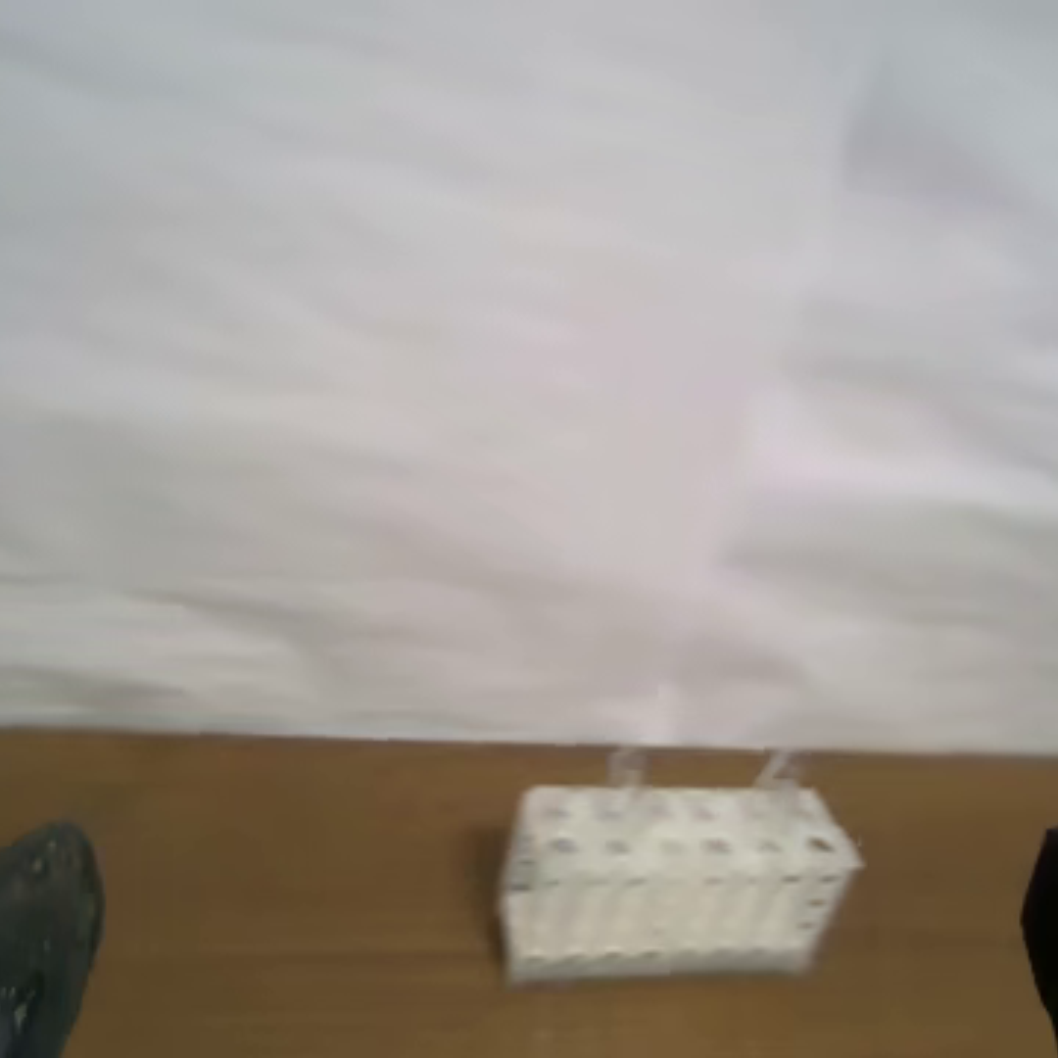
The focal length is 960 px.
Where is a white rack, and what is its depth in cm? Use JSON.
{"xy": [677, 880], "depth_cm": 48.9}
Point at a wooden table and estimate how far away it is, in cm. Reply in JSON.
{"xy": [286, 853], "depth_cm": 55.8}
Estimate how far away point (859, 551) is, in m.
0.647
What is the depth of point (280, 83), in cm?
44.1
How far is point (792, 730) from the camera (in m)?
0.720
